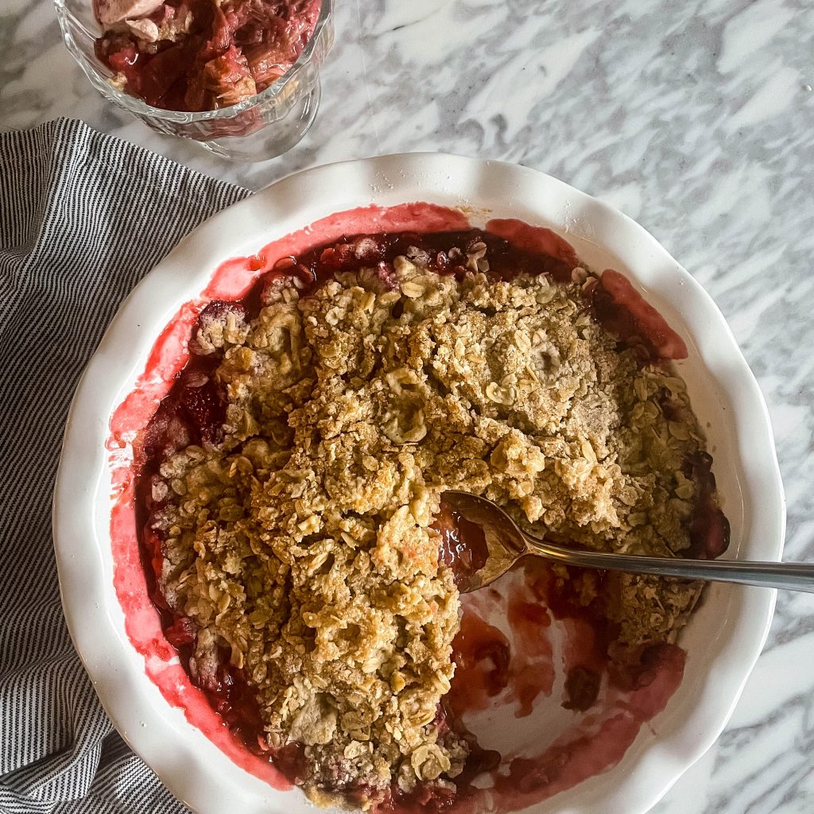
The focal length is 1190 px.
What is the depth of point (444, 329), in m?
0.432
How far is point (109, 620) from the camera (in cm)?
43.1
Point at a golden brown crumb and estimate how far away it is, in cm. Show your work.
Position in the image: (377, 483)
Opposite edges: (194, 671), (605, 333)
Size in the image = √((605 - 194)² + (671 - 333)²) = 532 px
Actual size ≈ 19.5 cm
Depth = focal length · actual size / size in the image = 1190 · 19.5 / 532 = 43.6 cm
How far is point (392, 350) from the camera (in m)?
0.436
